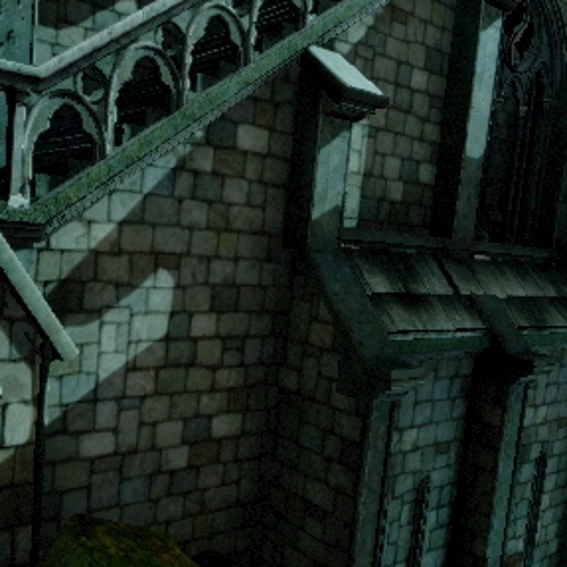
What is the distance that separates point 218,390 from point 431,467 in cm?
363

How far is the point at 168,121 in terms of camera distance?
683cm

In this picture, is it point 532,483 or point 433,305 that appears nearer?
point 433,305

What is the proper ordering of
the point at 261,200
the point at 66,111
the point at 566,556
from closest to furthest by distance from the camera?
the point at 261,200
the point at 66,111
the point at 566,556

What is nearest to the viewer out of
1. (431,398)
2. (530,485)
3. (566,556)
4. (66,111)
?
(66,111)

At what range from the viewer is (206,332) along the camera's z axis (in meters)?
7.76

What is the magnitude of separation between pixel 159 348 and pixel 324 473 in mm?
2598

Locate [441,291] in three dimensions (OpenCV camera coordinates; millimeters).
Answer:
(2164, 129, 9607)

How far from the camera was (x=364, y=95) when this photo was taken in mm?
7918

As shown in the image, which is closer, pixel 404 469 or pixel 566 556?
pixel 404 469

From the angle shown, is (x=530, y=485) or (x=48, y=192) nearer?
(x=48, y=192)

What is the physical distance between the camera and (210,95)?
718 centimetres

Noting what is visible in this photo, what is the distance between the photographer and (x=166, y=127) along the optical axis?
22.4ft

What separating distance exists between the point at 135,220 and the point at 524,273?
7.45 m

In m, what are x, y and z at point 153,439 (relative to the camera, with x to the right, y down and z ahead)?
(-1.58, 1.87, 7.36)

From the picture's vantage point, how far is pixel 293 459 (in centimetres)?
833

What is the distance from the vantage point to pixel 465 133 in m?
10.3

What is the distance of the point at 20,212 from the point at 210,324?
285 centimetres

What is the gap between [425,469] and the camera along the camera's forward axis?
9.57 metres

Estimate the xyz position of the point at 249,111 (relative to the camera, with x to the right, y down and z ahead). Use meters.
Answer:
(-0.46, -2.10, 7.87)

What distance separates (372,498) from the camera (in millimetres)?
7822

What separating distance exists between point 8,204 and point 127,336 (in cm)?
206

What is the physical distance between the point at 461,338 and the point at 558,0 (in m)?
6.57
